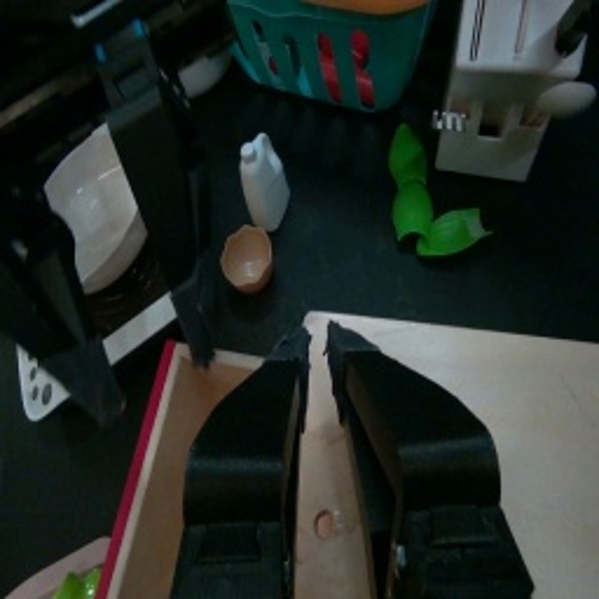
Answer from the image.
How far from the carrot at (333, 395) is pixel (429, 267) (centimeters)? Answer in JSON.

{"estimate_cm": null}

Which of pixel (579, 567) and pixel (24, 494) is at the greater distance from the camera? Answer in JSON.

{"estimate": "pixel (24, 494)"}

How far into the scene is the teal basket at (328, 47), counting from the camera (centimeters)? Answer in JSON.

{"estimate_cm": 30.1}

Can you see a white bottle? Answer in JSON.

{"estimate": true}

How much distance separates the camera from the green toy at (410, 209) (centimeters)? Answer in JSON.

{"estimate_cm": 28.8}

